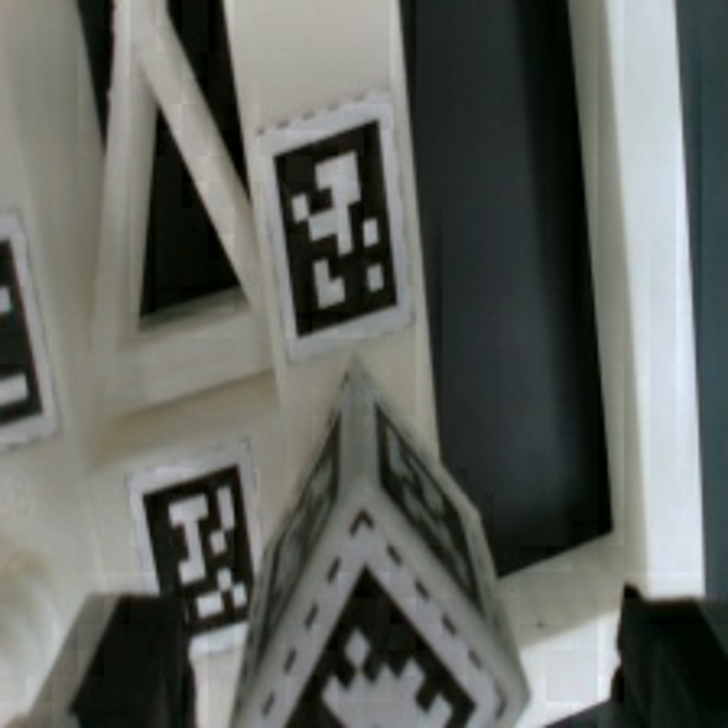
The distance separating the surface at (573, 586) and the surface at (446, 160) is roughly 11 centimeters.
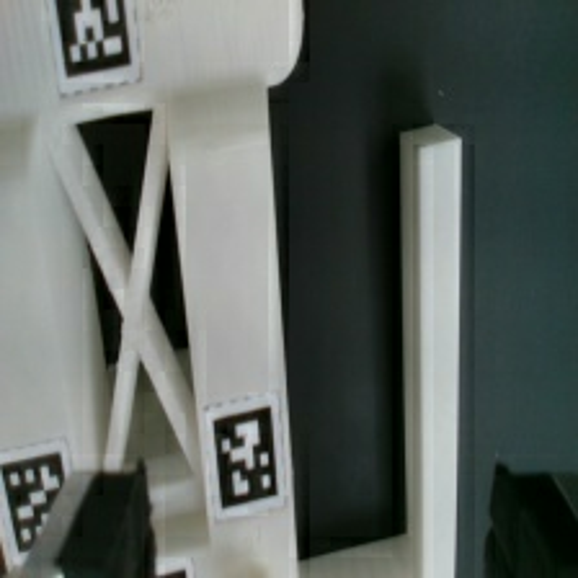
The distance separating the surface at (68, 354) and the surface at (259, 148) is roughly 8 centimeters.
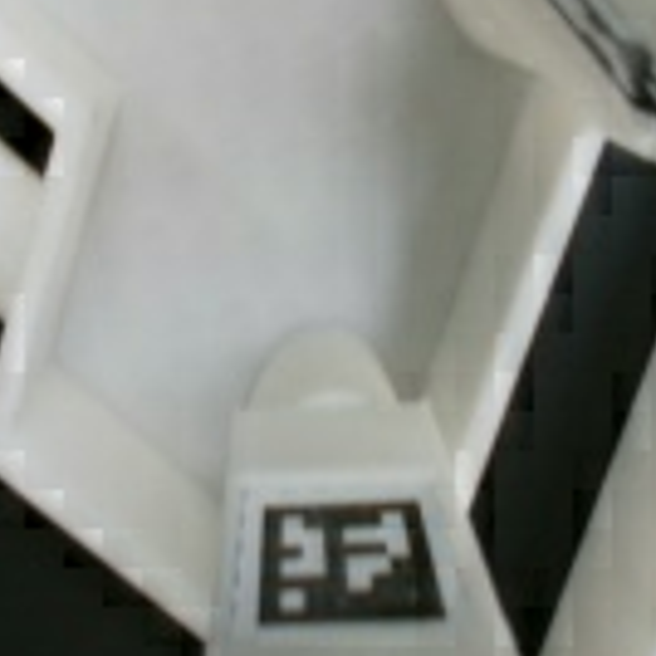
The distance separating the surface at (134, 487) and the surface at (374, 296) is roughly 5 centimeters.
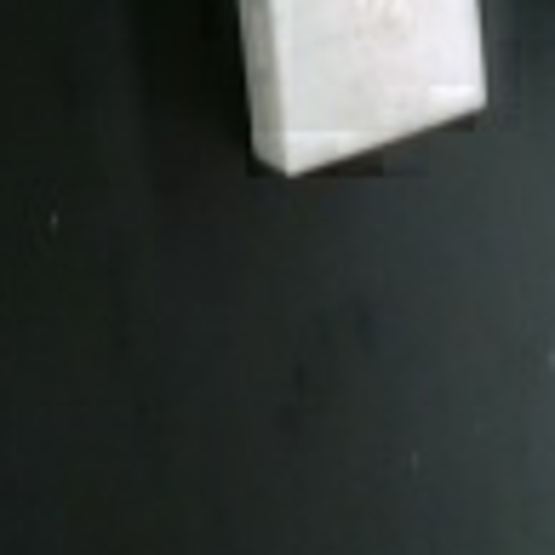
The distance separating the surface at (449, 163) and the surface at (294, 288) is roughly 3 centimeters.
